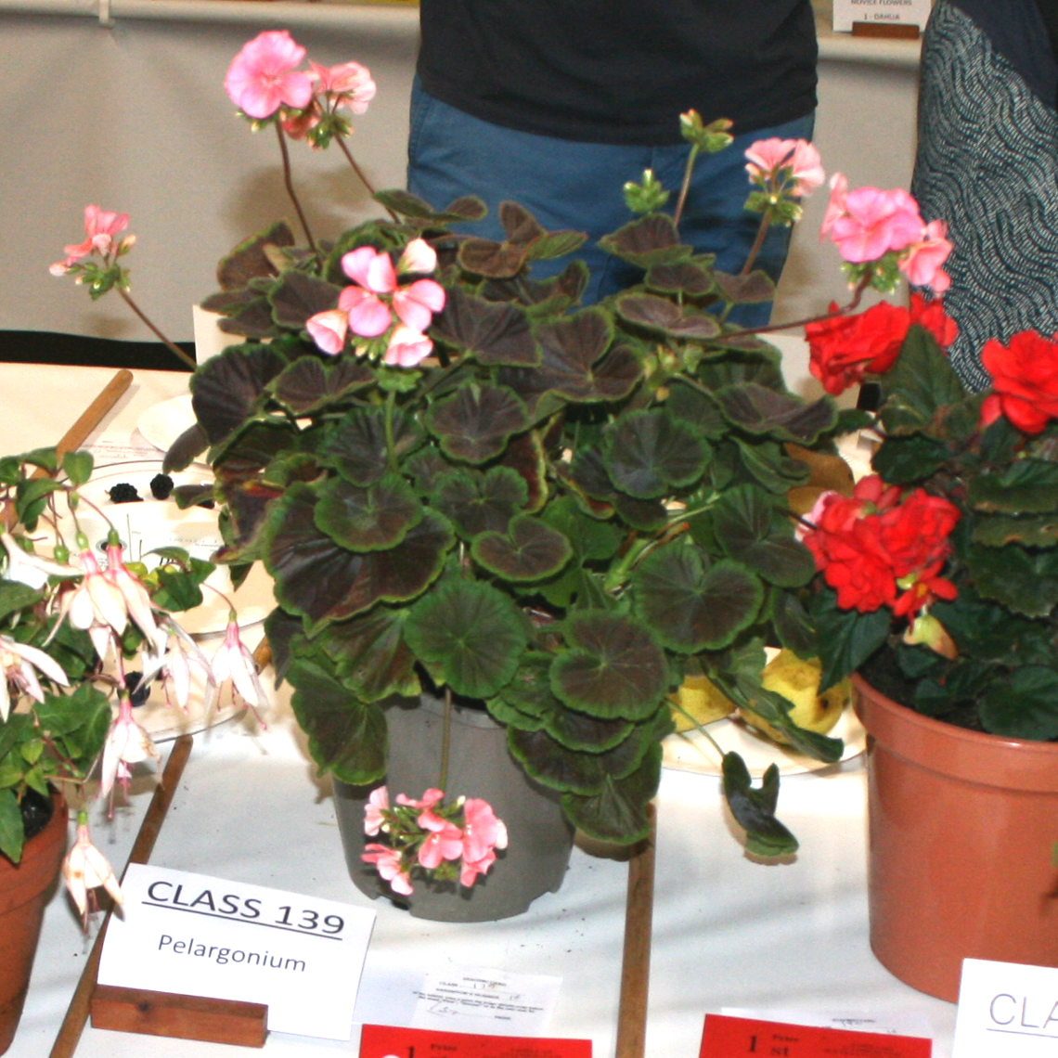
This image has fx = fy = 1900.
(1) Let's figure out how wide the potted pelargonium plant at (509, 483) is.
Solution: About 51.2cm.
(2) Let's figure out how wide the yellow fruit on plate at (801, 695) is.
Solution: About 5.8cm.
(3) Let's figure out how wide the grey plastic plant pot at (468, 780) is.
Solution: About 14.0cm.
(4) Guess the length of the white paper label card at (240, 948).
Solution: About 14.1cm.
